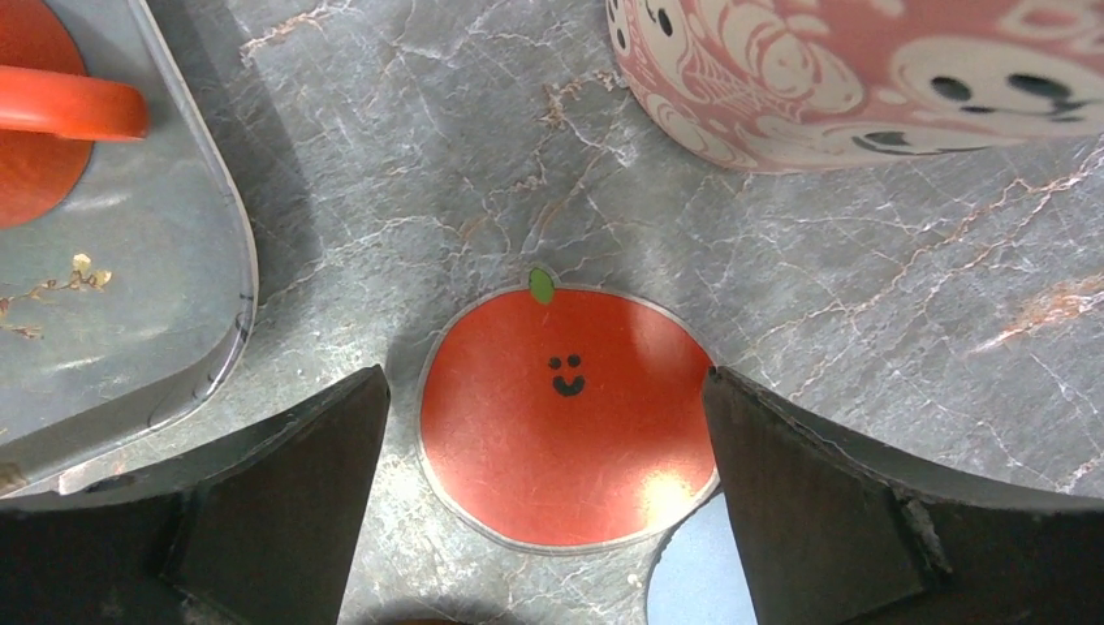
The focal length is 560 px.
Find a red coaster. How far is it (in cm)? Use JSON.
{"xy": [560, 430], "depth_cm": 15.9}
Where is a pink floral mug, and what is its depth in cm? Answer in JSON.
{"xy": [858, 67], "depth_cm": 5.9}
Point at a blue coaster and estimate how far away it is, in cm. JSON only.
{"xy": [697, 580], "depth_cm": 16.6}
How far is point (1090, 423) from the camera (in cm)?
15.8
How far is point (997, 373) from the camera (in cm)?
15.6
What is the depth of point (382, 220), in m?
0.15
